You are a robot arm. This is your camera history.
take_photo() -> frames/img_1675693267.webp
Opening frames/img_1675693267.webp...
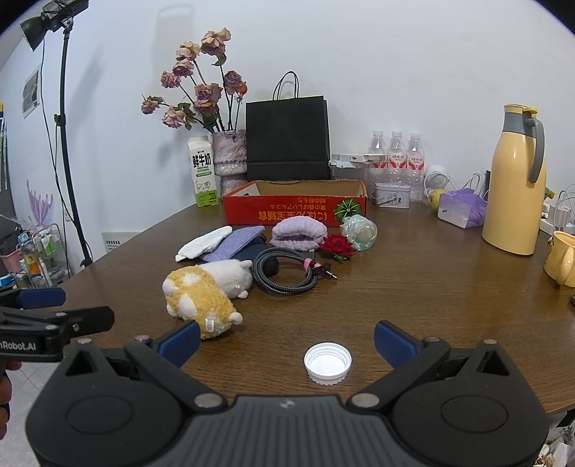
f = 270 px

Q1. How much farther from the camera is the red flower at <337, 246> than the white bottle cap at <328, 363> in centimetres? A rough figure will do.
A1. 20

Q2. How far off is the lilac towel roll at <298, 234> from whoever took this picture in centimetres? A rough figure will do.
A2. 45

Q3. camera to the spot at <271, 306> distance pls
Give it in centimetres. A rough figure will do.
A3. 33

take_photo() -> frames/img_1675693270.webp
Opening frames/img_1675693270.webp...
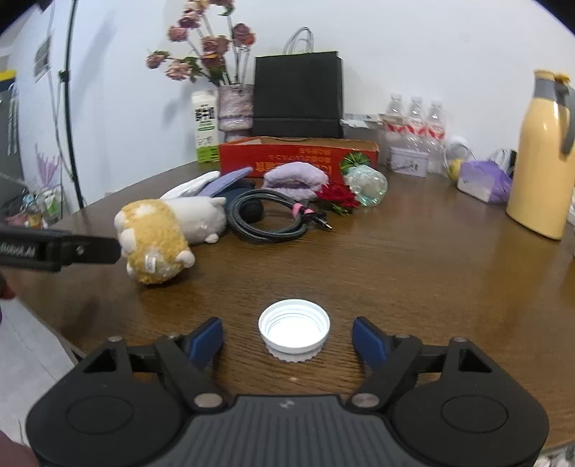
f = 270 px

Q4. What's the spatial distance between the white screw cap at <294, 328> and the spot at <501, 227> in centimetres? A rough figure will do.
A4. 40

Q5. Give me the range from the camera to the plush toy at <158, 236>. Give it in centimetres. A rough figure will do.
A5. 19

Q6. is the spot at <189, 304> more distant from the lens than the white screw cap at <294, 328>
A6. Yes.

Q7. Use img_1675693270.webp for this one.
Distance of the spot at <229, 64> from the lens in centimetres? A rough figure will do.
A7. 69

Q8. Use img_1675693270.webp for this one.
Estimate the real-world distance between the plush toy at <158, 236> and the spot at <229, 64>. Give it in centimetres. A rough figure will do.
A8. 81

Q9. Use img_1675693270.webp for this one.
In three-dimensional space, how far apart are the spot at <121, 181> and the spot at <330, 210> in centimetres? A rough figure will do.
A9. 123

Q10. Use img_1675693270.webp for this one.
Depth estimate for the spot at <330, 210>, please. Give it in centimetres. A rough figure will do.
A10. 36

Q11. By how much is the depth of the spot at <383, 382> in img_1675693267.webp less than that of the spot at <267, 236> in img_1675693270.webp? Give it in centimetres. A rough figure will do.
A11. 20

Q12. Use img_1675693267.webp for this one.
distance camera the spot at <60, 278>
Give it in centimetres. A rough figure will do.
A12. 129

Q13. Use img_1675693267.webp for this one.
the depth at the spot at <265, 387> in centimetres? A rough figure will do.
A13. 22

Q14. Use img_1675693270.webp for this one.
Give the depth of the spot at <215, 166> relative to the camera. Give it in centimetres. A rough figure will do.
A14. 69

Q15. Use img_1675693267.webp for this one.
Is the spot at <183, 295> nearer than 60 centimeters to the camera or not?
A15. Yes.

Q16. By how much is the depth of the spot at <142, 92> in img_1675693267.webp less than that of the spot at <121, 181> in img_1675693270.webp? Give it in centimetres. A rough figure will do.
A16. 26

